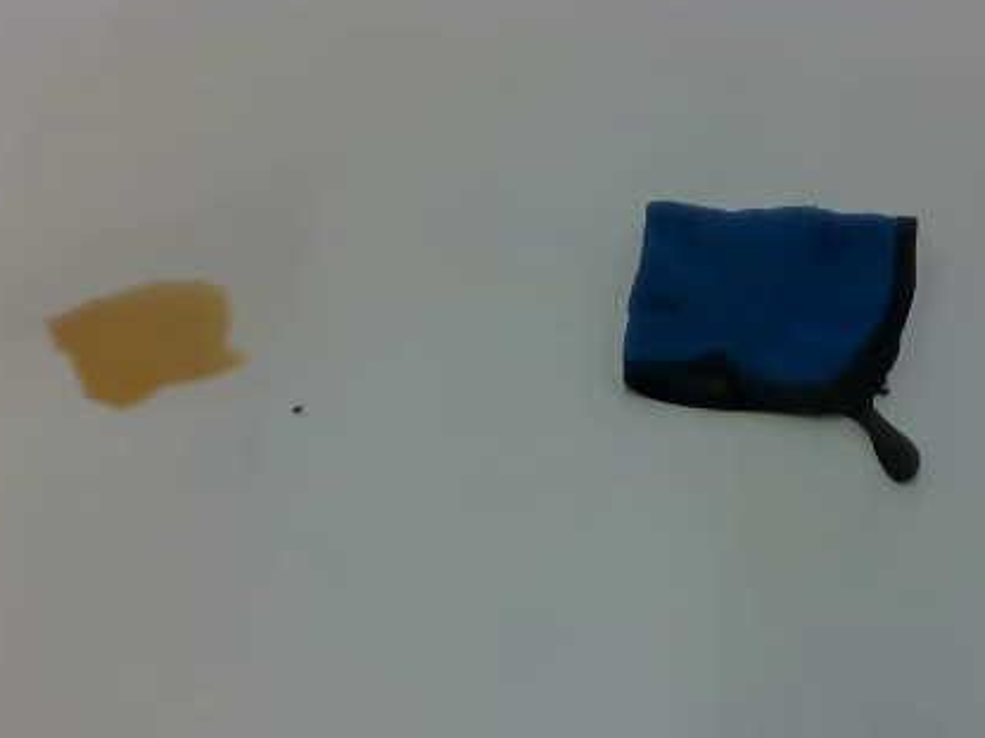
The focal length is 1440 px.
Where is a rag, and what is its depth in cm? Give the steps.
Location: (770, 307)
Endpoints: (628, 320), (897, 349)
Apparent span = √((897 − 628)² + (349 − 320)²) = 271 px
Real span ≈ 11.2 cm
Depth = focal length × real span ÷ apparent span = 1440 × 11.2 ÷ 271 = 59.5 cm
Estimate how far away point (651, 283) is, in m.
0.617
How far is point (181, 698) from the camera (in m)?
0.526
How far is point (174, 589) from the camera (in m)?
0.550
